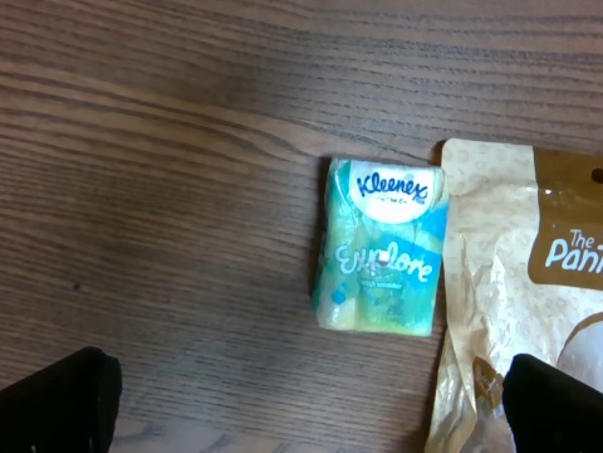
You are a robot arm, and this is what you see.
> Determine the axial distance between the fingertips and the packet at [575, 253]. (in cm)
Around 9.0 cm forward.
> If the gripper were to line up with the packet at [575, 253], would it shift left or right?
I'm going with right.
